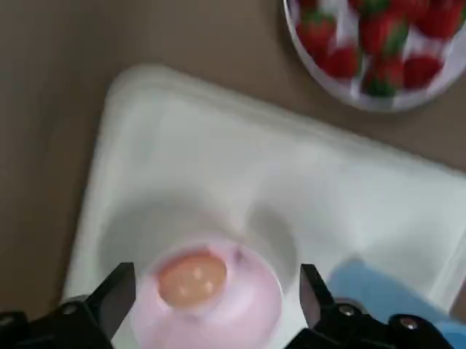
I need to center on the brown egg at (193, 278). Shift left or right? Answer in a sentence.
It's left for the brown egg at (193, 278).

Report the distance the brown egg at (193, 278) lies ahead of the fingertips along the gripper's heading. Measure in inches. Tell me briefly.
About 2.6 inches along the axis.

